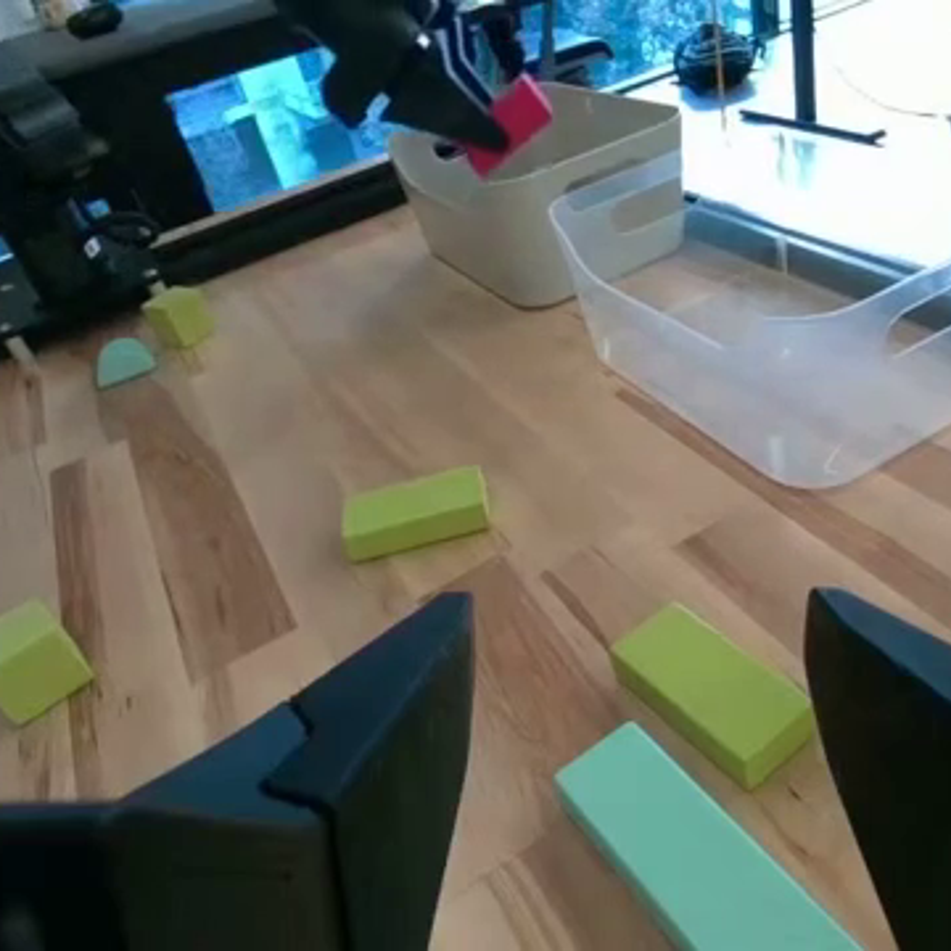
**The teal block seen at 730,907 is the target. Which way does the small yellow-green block seen at 402,516 have to move in the image to reach it, right or left?
[A] left
[B] right**
[B]

**with the teal block seen at 730,907 as reference, is the small yellow-green block seen at 402,516 up or down in the image
[A] up
[B] down**
[A]

**Would the fingertips undershoot the teal block seen at 730,907 if the gripper advanced 0.099 m?
[A] Yes
[B] No**
[B]

**Depth relative to the camera, the teal block seen at 730,907 vs the small yellow-green block seen at 402,516: closer or farther?
[A] closer
[B] farther**
[A]

